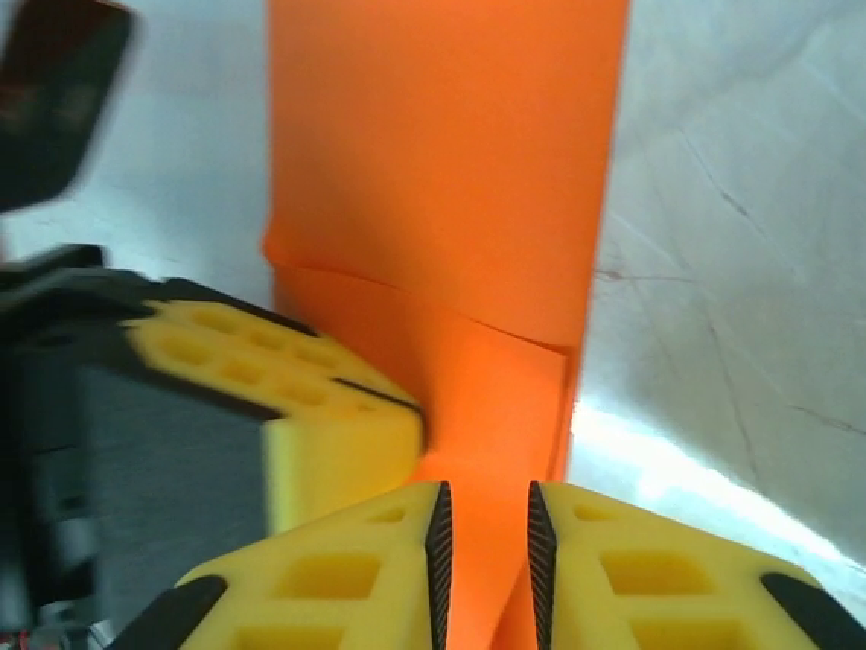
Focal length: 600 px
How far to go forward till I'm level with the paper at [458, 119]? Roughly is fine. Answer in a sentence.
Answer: Looking down the gripper's axis, the fingertips are behind the paper at [458, 119] by 6 centimetres.
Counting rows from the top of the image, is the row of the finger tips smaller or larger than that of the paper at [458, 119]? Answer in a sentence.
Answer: The row number is larger for the finger tips.
